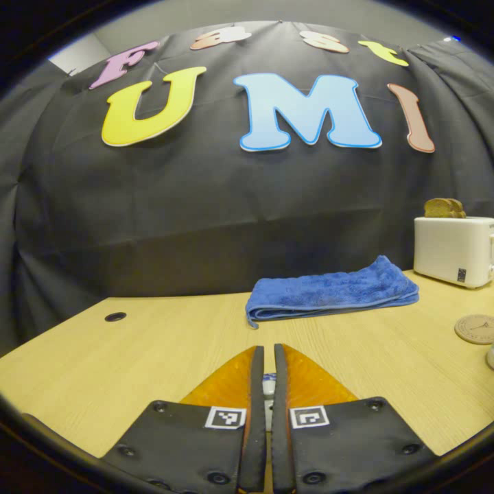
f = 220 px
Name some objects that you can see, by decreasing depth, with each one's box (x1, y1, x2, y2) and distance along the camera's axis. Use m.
pink letter: [387, 84, 435, 153], 0.477 m
blue letter: [234, 73, 381, 152], 0.451 m
yellow letter: [102, 67, 207, 147], 0.432 m
blue towel: [246, 255, 419, 328], 0.411 m

